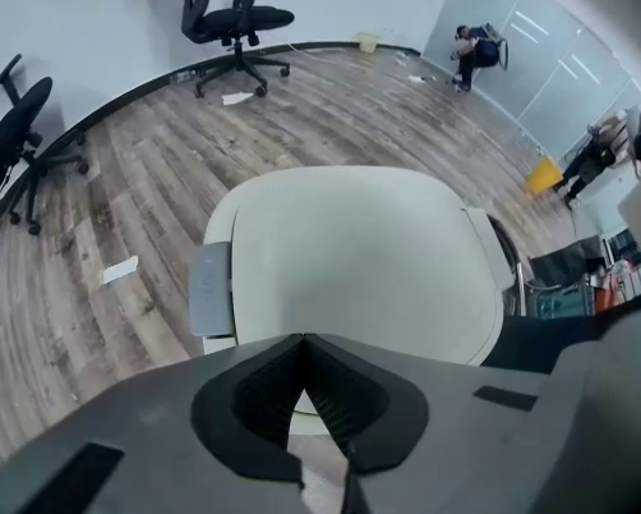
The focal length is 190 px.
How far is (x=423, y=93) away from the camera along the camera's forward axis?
1332 millimetres

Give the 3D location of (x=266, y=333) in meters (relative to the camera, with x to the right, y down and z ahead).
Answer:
(-0.036, 0.052, 0.123)

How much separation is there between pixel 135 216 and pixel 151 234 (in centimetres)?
11.6

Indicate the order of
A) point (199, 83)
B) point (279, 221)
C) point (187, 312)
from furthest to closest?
point (199, 83) > point (187, 312) > point (279, 221)

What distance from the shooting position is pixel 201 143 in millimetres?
648

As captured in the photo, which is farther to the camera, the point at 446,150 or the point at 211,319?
the point at 446,150

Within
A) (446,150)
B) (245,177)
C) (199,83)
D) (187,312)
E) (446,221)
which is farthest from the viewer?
(446,150)

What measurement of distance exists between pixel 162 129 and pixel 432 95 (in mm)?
2221

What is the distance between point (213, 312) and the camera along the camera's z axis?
0.111 meters

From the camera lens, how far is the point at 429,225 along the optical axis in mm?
161

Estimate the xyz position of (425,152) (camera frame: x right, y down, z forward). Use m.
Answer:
(0.584, -0.551, 0.906)

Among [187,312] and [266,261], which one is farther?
[187,312]

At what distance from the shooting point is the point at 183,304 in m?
0.442

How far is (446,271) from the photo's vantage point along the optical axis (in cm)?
15.5

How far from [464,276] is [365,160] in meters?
0.757

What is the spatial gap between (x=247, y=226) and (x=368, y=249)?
0.093m

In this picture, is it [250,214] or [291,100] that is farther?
[291,100]

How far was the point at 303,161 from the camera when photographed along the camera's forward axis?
0.702m

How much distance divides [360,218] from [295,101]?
111.3cm

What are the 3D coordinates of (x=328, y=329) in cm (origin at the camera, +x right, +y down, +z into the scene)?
(0.6, 5.0, 13.0)

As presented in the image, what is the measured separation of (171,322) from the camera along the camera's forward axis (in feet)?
1.375

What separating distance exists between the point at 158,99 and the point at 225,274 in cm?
150.1

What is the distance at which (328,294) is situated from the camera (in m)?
0.134
